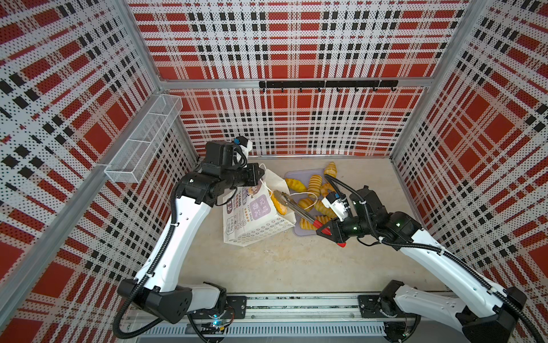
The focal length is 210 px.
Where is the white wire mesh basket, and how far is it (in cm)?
(130, 163), 69.3 cm
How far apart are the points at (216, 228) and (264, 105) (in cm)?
62.5
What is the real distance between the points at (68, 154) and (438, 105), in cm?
131.5
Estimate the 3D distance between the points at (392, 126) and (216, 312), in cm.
115.5
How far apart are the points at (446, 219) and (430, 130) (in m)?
0.406
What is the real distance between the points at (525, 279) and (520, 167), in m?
0.315
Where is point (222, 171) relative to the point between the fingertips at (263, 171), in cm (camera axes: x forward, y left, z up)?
-16.1, 8.8, -0.4
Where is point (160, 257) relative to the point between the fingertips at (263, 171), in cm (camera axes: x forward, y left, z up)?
-30.1, 16.2, -16.9
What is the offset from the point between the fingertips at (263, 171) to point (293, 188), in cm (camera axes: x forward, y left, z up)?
36.9, -11.4, -7.4
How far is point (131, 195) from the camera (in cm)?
76.3
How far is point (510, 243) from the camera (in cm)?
62.5
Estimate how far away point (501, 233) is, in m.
0.652
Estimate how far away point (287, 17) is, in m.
0.743
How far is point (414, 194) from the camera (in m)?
1.086
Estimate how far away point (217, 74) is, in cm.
90.1
